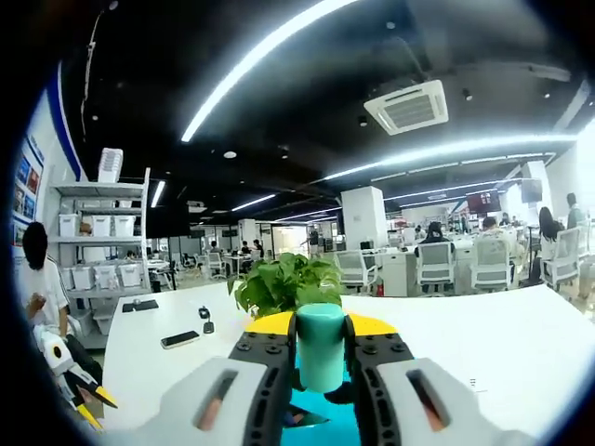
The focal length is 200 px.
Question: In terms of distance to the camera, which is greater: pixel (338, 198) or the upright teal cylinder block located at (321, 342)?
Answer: Pixel (338, 198).

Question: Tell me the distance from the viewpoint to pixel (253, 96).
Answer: I'd say 182.7 centimetres.

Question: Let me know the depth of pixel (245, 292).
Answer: Roughly 53.8 centimetres from the viewpoint.

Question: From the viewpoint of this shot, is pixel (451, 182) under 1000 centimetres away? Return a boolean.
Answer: True

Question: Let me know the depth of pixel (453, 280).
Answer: Maybe 198.3 centimetres.

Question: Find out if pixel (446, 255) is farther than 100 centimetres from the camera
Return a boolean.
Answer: True

